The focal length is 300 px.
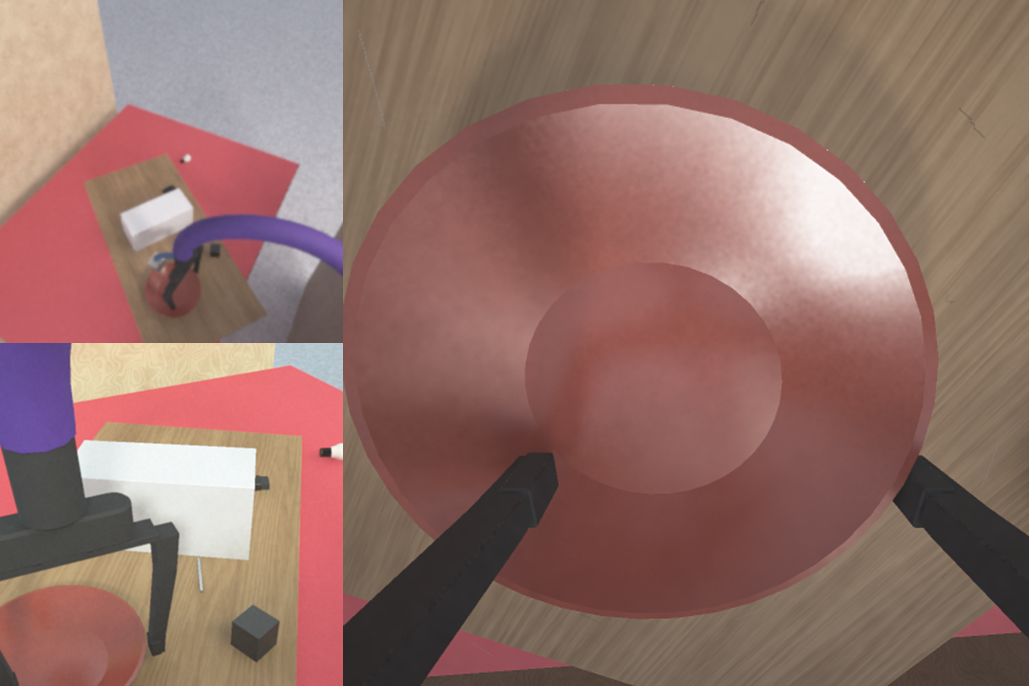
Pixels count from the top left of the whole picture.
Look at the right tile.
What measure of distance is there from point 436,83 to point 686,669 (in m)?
0.248

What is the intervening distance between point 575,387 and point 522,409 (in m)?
0.019

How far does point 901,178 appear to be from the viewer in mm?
82

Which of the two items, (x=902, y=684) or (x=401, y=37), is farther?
(x=902, y=684)

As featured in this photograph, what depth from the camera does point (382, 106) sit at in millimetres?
74

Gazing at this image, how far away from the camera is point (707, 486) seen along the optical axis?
0.109m

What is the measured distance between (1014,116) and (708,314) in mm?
95

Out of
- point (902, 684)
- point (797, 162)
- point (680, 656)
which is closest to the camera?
point (797, 162)

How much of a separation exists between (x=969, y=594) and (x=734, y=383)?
6.26 inches

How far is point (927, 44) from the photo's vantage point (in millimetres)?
73

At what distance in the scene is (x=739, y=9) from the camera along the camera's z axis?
2.76 inches

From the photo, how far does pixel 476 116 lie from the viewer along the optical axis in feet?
0.248

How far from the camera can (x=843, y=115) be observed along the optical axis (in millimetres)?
77

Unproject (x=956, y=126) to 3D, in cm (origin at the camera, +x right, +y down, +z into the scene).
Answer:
(7.1, -5.7, 7.9)

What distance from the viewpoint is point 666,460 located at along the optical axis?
0.345 feet

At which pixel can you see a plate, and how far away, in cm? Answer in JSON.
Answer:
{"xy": [643, 346], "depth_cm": 9.1}

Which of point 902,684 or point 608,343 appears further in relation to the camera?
point 902,684

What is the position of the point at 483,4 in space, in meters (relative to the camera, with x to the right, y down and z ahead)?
(-0.047, -0.078, 0.069)
